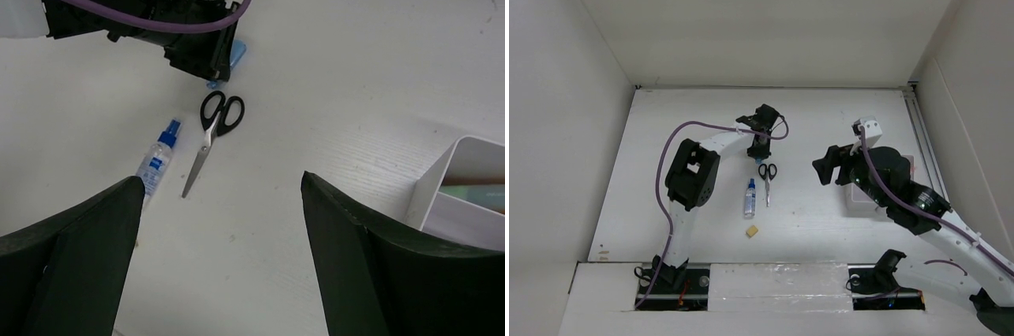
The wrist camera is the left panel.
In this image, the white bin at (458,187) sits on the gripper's right.
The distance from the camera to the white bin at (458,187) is twelve inches.
